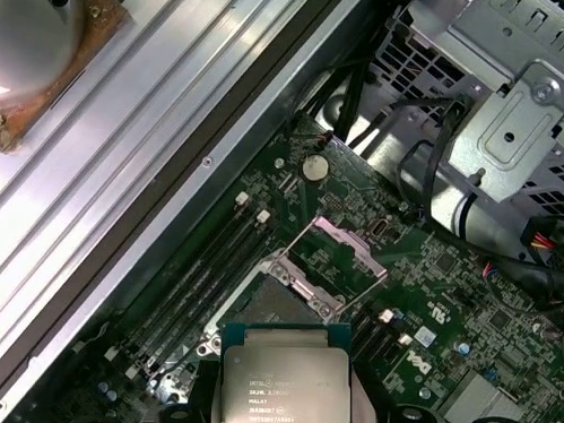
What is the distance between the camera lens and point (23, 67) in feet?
1.053

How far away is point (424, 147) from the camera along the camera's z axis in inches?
14.42

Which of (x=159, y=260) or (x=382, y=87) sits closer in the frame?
(x=159, y=260)

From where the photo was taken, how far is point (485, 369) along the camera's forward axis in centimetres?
34.2

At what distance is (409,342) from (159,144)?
247 millimetres

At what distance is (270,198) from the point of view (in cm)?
34.6

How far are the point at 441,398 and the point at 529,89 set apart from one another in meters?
0.226

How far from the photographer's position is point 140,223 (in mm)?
193

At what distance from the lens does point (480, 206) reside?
14.34 inches

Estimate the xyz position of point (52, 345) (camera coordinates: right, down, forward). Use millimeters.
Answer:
(-99, 58, 188)

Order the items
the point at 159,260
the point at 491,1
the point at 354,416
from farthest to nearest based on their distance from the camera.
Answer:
1. the point at 159,260
2. the point at 491,1
3. the point at 354,416

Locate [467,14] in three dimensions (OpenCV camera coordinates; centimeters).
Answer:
(11.4, -12.1, 27.4)

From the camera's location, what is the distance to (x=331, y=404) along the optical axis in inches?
5.78

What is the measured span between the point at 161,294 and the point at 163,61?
0.636ft

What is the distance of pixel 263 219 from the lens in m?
0.326

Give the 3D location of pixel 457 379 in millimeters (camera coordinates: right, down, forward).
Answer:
(131, 126, 343)

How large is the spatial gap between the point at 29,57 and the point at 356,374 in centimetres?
32.2

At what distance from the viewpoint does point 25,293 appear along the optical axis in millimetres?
358

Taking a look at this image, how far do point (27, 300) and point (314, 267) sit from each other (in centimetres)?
23.6

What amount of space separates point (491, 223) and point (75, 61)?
14.32 inches

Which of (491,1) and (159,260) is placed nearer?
(491,1)

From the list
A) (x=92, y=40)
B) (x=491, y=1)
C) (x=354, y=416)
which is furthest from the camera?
(x=92, y=40)

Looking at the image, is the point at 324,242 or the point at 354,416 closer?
the point at 354,416
